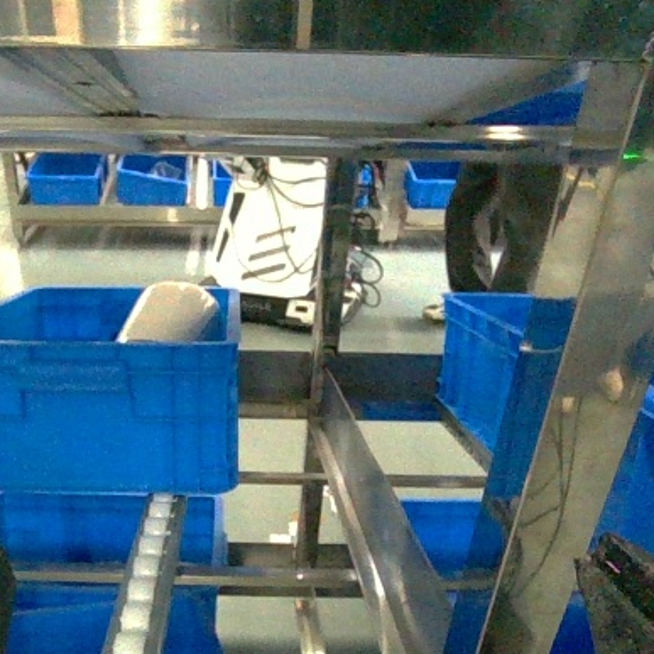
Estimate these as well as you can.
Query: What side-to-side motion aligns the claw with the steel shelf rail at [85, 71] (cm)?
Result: left by 7.7 cm
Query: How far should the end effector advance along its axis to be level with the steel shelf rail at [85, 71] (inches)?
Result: 10.3 in
